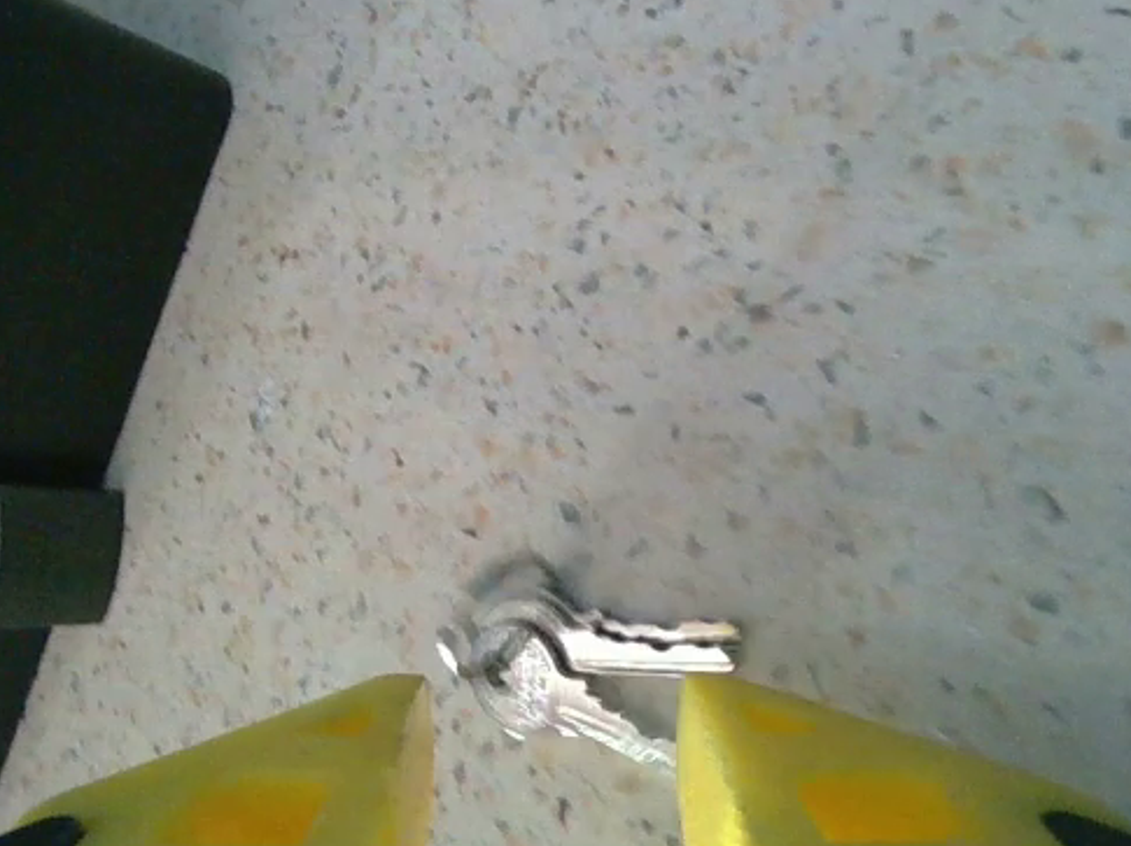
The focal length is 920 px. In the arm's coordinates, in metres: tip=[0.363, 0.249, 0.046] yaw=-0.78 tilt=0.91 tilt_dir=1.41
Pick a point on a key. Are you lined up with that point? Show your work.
Key: at (528, 693)
Going straight down, the gripper lands at: (709, 695)
Offset right in the picture ≈ -0.030 m
Offset up in the picture ≈ -0.001 m
Picture right, in the arm's axes = (cos(yaw), sin(yaw)) = (cos(-0.78), sin(-0.78)) = (0.711, -0.703)
Picture up, in the arm's axes = (-sin(yaw), cos(yaw)) = (0.703, 0.711)
Move = offset right * picture right + offset up * picture up = -0.030 * (0.711, -0.703) + (-0.001) * (0.703, 0.711) = (-0.022, 0.020) m
Goal = tip + move = (0.363, 0.249) + (-0.022, 0.020) = (0.341, 0.269) m
Length of the move = sqrt((-0.022)^2 + 0.020^2) = 0.030 m
Lined up (within 0.02 m)? 0.030 >= 0.02, so no
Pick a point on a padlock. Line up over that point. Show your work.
Padlock: at (36, 560)
Going straight down, the gripper lands at: (709, 695)
Offset right in the picture ≈ -0.153 m
Offset up in the picture ≈ 0.021 m
Picture right, in the arm's axes = (cos(yaw), sin(yaw)) = (cos(-0.78), sin(-0.78)) = (0.711, -0.703)
Picture up, in the arm's axes = (-sin(yaw), cos(yaw)) = (0.703, 0.711)
Move = offset right * picture right + offset up * picture up = -0.153 * (0.711, -0.703) + 0.021 * (0.703, 0.711) = (-0.094, 0.122) m
Goal = tip + move = (0.363, 0.249) + (-0.094, 0.122) = (0.269, 0.371) m
Length of the move = sqrt((-0.094)^2 + 0.122^2) = 0.154 m
Lined up before the move (within 0.02 m)? 0.154 >= 0.02, so no
